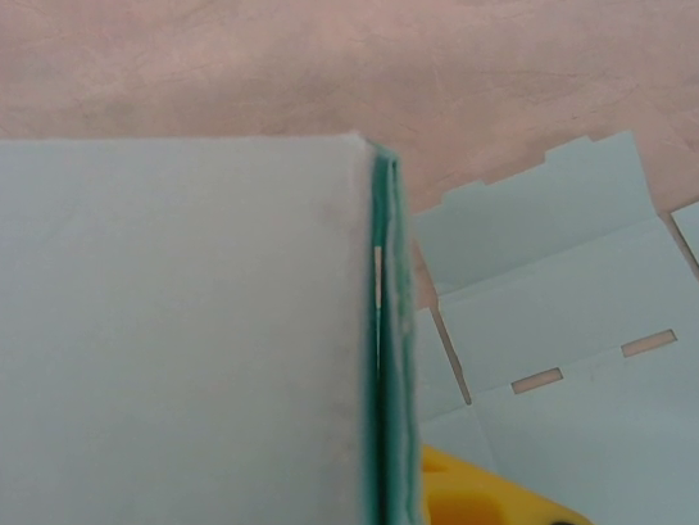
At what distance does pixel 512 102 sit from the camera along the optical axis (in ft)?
0.812

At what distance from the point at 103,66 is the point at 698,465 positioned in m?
0.413

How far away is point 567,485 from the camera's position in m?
0.184

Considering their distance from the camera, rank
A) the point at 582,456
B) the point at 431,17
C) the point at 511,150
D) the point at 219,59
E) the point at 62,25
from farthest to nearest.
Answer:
the point at 62,25 > the point at 219,59 > the point at 431,17 > the point at 511,150 > the point at 582,456

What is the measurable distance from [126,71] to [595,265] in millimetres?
323

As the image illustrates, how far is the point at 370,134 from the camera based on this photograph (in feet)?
0.882

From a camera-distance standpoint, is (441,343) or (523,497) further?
(441,343)

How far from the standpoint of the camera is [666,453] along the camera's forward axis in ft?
0.581

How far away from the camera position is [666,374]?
0.186m

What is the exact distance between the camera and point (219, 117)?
309 mm

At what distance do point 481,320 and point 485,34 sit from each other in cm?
15.5

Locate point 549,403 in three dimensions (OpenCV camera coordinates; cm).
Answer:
(8.0, 5.6, 19.6)

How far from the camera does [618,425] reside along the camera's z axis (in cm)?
18.5

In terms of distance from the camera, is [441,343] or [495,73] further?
[495,73]

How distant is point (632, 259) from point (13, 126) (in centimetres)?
41.1

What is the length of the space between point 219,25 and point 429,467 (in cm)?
33.5

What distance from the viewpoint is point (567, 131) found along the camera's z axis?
0.764 ft

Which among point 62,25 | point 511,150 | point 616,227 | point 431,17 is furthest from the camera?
point 62,25

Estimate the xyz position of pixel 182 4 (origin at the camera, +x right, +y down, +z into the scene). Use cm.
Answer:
(-11.6, -17.9, 35.8)

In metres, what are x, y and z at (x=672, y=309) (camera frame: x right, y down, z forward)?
(0.127, 0.019, 0.192)

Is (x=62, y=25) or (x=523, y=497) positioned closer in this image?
(x=523, y=497)

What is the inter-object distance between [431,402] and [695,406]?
99 mm

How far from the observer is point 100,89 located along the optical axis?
35.6 centimetres
